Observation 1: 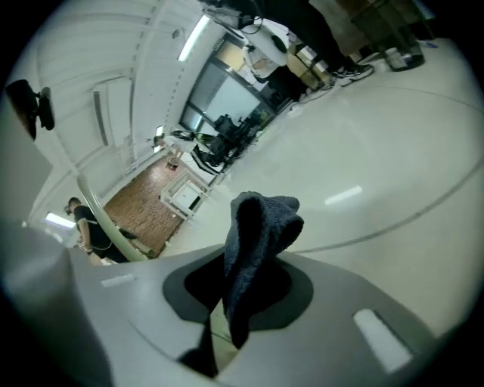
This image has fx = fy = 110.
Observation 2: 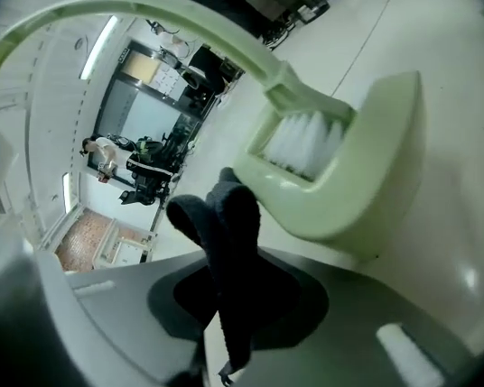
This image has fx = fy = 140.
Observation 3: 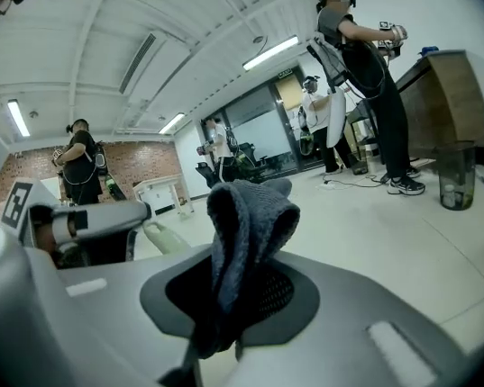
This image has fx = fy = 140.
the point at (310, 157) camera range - 2.99 m
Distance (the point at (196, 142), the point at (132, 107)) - 2.15 m
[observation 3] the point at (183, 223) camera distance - 1.79 m
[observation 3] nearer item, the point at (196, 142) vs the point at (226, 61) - the point at (226, 61)
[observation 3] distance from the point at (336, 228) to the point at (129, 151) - 4.94 m
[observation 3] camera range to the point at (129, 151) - 3.28 m
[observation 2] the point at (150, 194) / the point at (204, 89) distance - 2.57 m
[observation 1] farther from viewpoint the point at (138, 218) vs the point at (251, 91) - the point at (138, 218)
